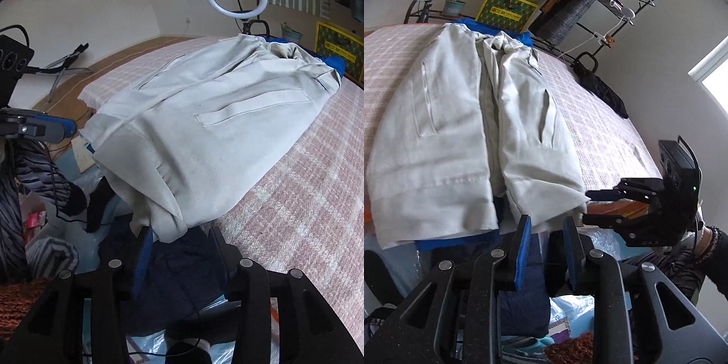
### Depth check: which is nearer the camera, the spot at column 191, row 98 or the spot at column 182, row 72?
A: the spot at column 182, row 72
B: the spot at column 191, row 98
B

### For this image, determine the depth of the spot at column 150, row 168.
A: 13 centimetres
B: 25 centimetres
A

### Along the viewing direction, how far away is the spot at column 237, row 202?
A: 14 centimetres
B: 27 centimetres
A

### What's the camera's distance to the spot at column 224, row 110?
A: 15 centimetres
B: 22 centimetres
A

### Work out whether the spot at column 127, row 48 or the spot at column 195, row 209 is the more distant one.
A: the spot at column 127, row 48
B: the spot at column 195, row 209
A

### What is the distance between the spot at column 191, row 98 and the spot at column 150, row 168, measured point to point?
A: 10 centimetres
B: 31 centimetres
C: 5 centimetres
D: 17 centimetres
A

